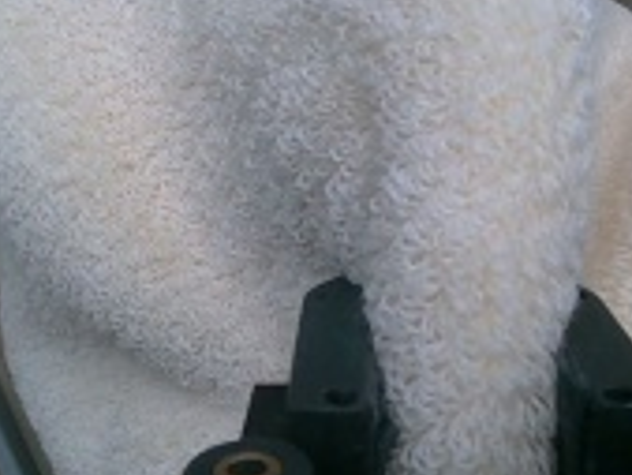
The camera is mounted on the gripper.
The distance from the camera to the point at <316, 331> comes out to 3.5in.
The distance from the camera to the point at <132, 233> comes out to 4.6in.
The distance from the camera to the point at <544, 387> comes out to 3.3in.
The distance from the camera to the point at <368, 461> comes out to 3.0in.
